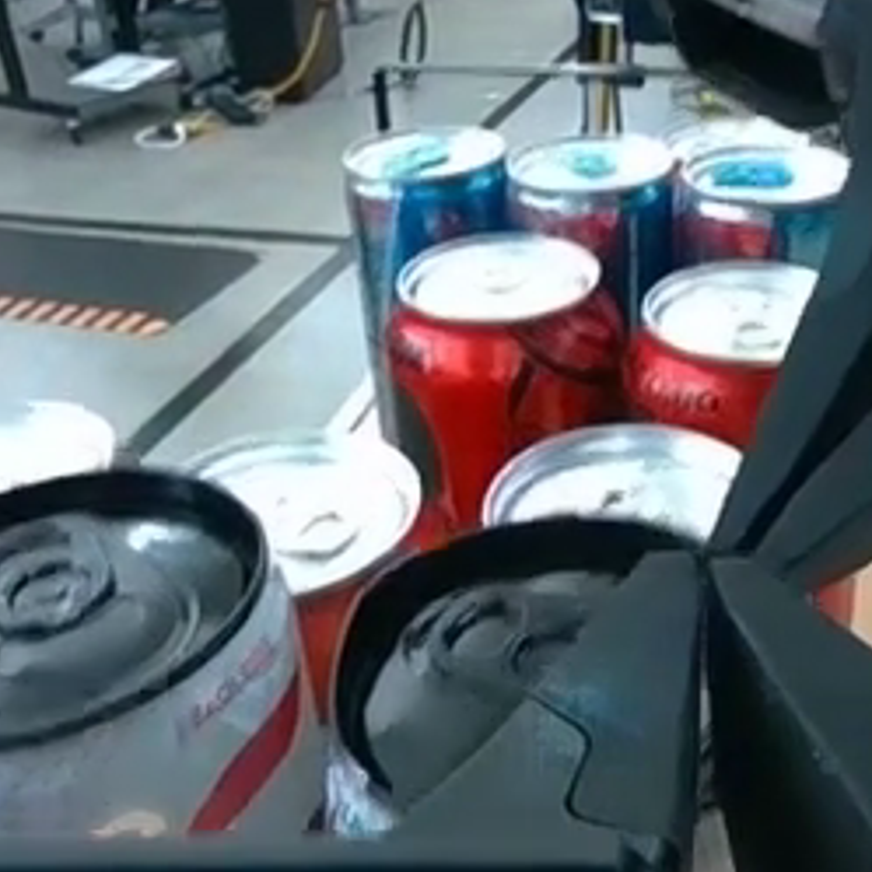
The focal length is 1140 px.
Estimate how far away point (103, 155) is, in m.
3.69
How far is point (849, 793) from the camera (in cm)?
6.3
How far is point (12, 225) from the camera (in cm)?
318.8
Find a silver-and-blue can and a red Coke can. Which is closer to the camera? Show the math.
Silver-and-blue can: pixel (593, 183), depth ≈ 34.1 cm
Red Coke can: pixel (506, 355), depth ≈ 28.5 cm
Depths: 28.5 < 34.1
Closer: red Coke can
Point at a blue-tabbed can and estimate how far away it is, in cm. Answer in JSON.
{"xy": [765, 190], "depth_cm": 33.0}
